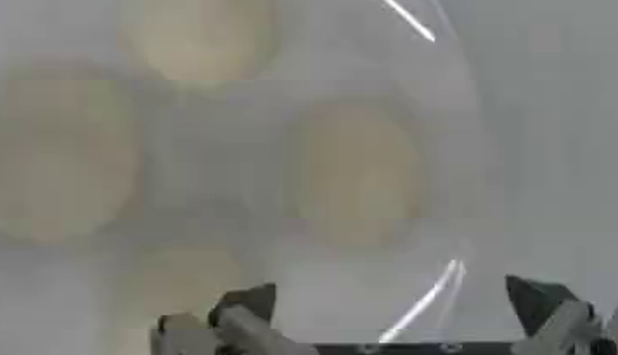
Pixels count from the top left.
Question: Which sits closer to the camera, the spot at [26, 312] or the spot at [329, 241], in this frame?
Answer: It looks like the spot at [26, 312] is nearer.

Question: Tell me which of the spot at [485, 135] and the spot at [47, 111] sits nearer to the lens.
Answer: The spot at [47, 111] is nearer.

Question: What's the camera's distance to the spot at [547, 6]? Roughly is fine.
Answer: Around 16 in.

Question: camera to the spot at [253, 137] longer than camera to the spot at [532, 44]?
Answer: No.

